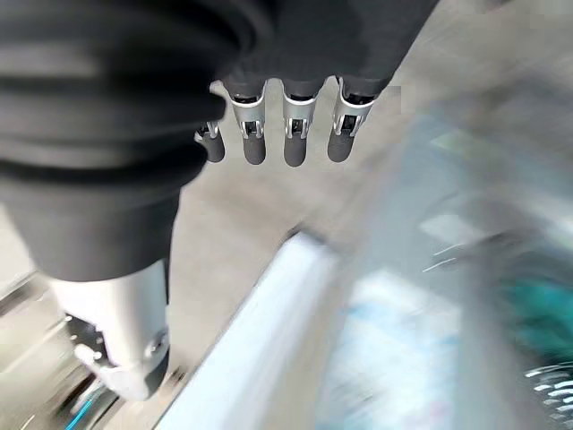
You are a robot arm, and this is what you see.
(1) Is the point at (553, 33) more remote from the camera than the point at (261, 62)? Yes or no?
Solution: yes
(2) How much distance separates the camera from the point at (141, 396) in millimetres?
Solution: 81
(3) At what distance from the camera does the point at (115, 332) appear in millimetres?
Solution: 70
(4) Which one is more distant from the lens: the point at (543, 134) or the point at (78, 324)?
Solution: point at (543, 134)
